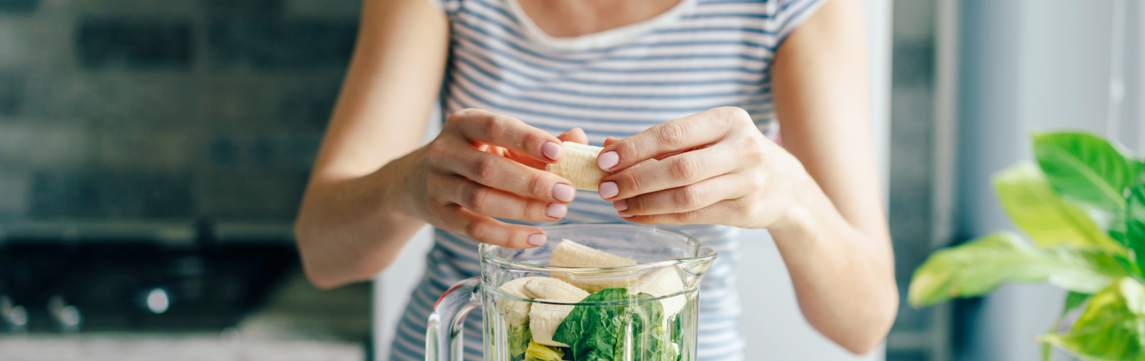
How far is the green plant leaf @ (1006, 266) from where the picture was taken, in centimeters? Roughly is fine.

Looks like 41 cm.

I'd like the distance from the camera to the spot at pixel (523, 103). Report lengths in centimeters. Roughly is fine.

Estimated at 29 cm.

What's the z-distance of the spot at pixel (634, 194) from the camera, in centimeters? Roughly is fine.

It's roughly 16 cm from the lens.

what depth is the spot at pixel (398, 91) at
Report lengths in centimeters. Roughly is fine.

I'd say 28 cm.

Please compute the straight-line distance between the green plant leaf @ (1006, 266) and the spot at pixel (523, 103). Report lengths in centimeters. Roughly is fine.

I'd say 27 cm.

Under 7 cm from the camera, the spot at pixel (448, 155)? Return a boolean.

false

